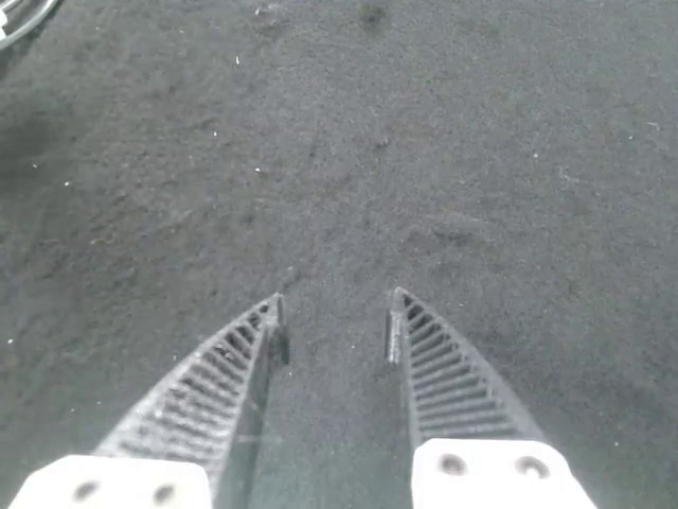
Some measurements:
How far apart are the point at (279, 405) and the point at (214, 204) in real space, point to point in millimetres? Somewhere around 85 mm.
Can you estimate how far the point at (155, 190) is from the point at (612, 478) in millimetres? That's roughly 200 mm.
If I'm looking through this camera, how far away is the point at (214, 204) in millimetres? The camera is 199 mm from the point at (214, 204).
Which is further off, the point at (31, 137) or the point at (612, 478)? The point at (31, 137), I'd say.
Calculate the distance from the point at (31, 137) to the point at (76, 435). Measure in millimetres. It comes to 129 mm.
